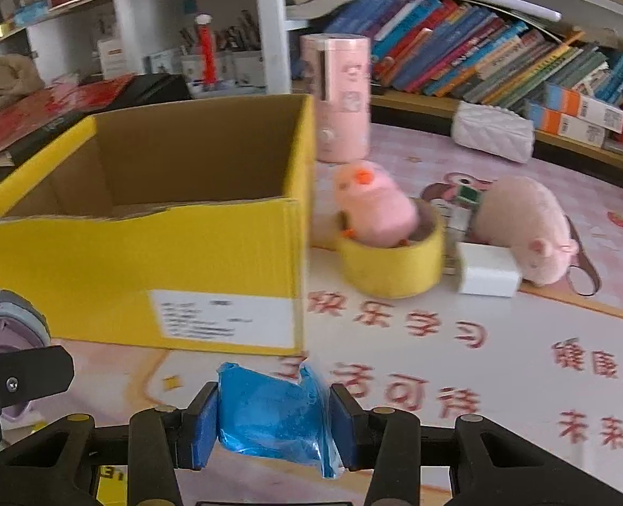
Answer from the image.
- What's the z-distance of pixel column 432, row 25 from the camera (centimeters)? Just the number.
= 59.0
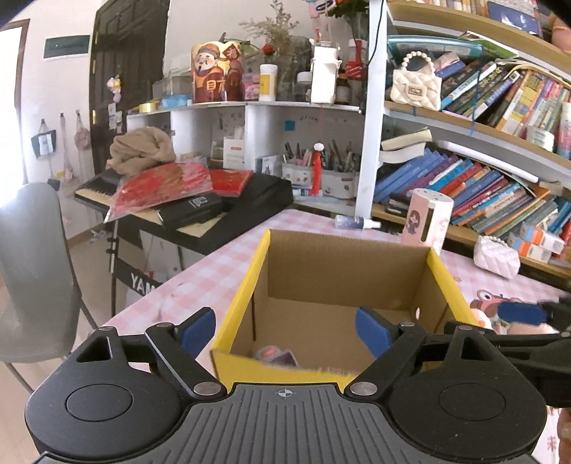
- What's the z-distance of pixel column 278, row 121 from the camera (centimeters)? Just the number.
= 92.5
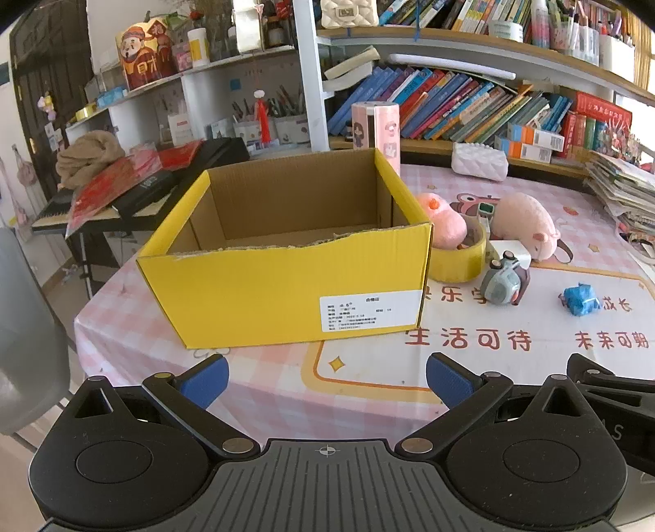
- What's the z-distance of pixel column 361, row 302 from the camera (centimeters)? Just the number.
= 25.6
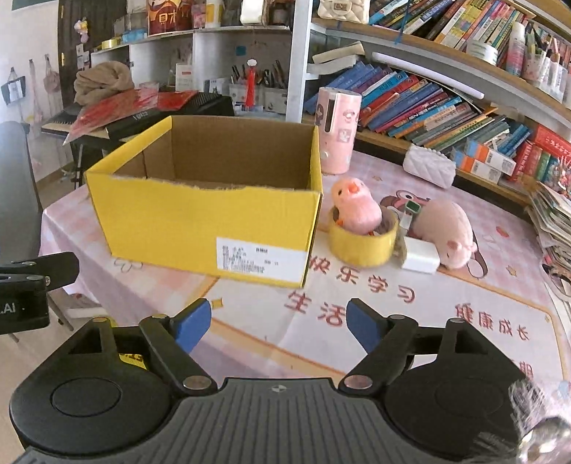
- What's the z-distance of pixel column 314, row 138 from the camera (centimeters)? Just the number.
= 34.8
